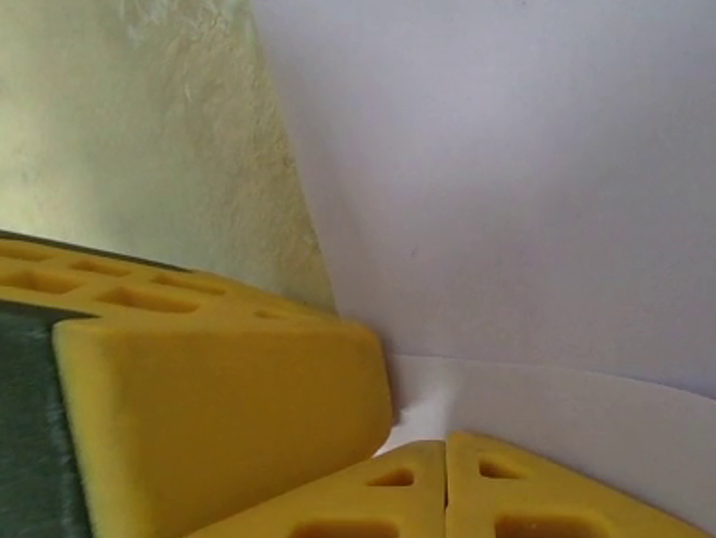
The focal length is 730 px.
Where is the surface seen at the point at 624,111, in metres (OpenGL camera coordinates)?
(0.023, 0.014, -0.061)

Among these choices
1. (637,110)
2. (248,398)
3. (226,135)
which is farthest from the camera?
(226,135)

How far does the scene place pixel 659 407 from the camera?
69 mm

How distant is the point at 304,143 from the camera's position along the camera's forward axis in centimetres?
9.9

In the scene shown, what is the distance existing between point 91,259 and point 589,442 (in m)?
0.073

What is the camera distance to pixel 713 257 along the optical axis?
2.33 inches

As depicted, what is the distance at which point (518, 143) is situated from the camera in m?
0.071

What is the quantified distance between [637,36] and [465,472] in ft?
0.161

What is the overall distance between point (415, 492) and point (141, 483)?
0.088 ft

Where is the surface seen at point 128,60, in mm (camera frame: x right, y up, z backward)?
(-40, 37, -131)

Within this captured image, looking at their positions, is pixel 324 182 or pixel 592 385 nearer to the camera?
pixel 592 385

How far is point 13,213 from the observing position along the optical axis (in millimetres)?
216

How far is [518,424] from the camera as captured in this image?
85 mm

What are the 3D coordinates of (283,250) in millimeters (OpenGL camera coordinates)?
(-11, 3, -112)

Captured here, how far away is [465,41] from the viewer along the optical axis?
0.072m

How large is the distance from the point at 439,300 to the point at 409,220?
0.010m

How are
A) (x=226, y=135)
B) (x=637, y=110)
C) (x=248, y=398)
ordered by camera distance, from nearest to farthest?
(x=637, y=110) < (x=248, y=398) < (x=226, y=135)

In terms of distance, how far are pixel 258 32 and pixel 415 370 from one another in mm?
50

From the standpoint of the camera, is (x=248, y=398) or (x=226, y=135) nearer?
(x=248, y=398)

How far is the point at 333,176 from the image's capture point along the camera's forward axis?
0.096 m

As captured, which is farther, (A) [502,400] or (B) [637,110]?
(A) [502,400]

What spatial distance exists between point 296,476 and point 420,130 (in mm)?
42

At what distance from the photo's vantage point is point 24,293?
0.082 meters
